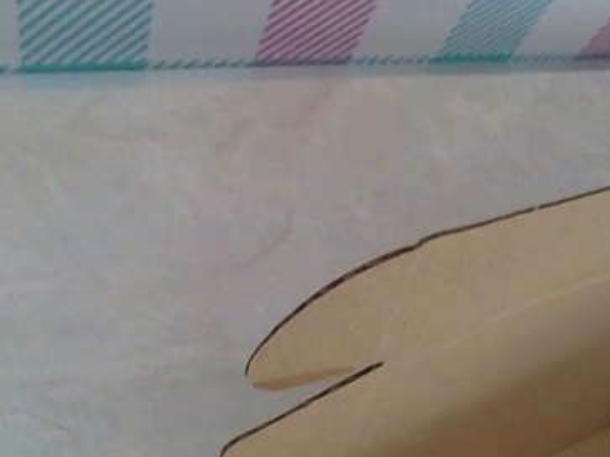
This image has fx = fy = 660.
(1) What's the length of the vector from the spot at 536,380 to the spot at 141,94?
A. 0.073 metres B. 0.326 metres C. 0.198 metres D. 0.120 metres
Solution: B.
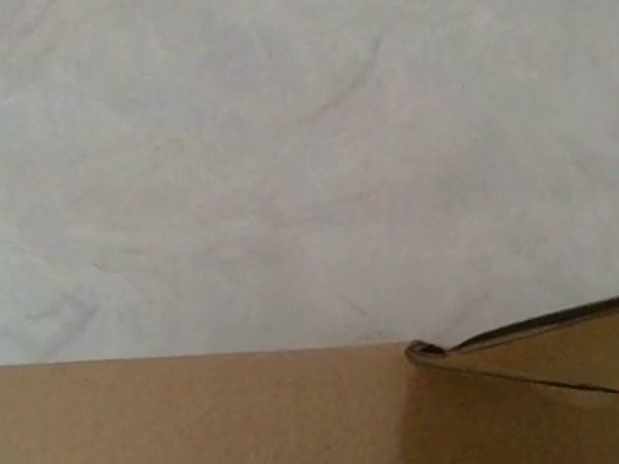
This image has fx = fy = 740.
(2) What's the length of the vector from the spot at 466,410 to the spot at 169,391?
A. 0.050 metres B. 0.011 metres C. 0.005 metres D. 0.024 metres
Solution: A.
